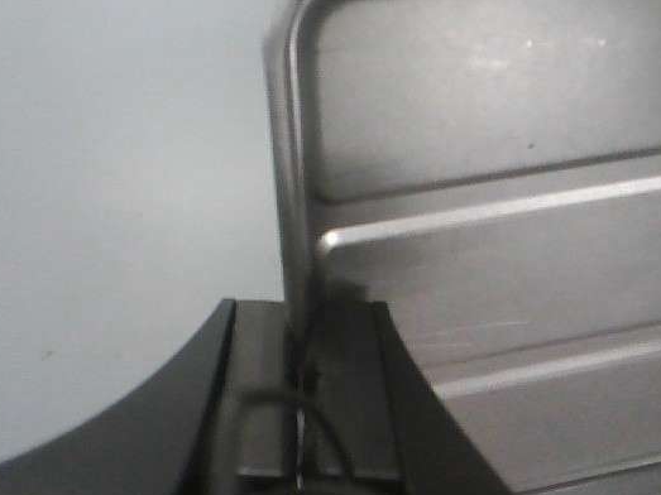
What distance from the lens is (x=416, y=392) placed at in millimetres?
93

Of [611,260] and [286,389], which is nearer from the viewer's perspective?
[286,389]

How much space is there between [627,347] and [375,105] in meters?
0.082

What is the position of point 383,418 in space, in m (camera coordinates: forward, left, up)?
(0.085, -0.007, -0.022)

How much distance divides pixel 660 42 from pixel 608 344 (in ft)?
0.214

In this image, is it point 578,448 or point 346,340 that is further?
point 578,448

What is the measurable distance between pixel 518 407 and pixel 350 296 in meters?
0.052

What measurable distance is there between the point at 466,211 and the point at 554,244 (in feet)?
0.069

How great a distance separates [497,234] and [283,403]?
6.1cm

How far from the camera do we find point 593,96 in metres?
0.127

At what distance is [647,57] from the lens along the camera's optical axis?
128 mm

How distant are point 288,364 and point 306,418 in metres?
0.019

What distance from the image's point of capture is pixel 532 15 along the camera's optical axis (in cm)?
12.0

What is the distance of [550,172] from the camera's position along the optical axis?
0.131m

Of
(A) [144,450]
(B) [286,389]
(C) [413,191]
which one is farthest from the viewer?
(C) [413,191]

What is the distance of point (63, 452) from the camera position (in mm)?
67

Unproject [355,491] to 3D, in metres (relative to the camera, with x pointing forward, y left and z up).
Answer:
(0.073, -0.003, -0.027)

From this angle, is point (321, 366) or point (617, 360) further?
point (617, 360)

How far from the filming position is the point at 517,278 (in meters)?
0.135

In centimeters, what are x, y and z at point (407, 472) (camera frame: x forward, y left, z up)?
(7.4, -0.9, -2.6)

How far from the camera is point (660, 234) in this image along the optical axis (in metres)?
0.140

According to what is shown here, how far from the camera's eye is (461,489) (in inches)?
2.82

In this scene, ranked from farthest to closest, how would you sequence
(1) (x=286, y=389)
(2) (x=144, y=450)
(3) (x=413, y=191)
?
(3) (x=413, y=191), (1) (x=286, y=389), (2) (x=144, y=450)
